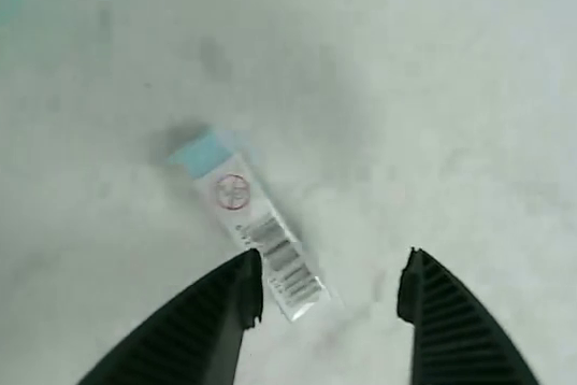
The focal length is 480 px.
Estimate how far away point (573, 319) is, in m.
0.188
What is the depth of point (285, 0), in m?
0.156
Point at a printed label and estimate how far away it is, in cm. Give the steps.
Location: (250, 226)
Opposite edges: (215, 168), (309, 307)
Span in pixels = √((309 − 215)² + (307 − 168)²) = 168 px
Real span ≈ 5.8 cm
Depth = focal length × real span / span in pixels = 480 × 5.8 / 168 = 16.6 cm
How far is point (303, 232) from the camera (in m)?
0.171
